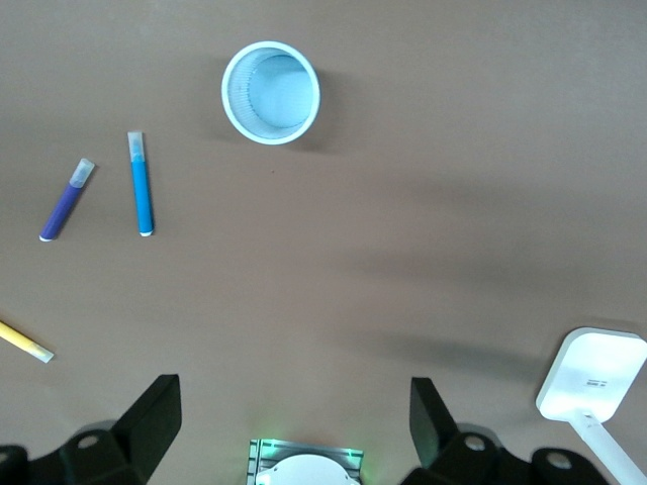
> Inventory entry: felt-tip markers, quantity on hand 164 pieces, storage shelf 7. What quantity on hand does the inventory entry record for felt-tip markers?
The entry records 164 pieces on hand.
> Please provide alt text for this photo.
A robot's black gripper fingers appear above a plain surface holding capped markers, a round open container and a white device.
> What is the depth value of the spot at pixel (54, 312)?
Maybe 57.2cm.
> If I'm looking through this camera, how far away is the blue cup near (271, 93)?
I'd estimate 44.7cm.
> I'm wondering how far the spot at pixel (54, 312) is from the spot at pixel (31, 423).
About 24.2cm, straight-line.
> Depth of the spot at pixel (41, 398) from the viewer?
It's 63.7cm away.
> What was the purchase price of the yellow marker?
The photo cannot show what the yellow marker cost.
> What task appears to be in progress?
Possibly placing markers into a container.
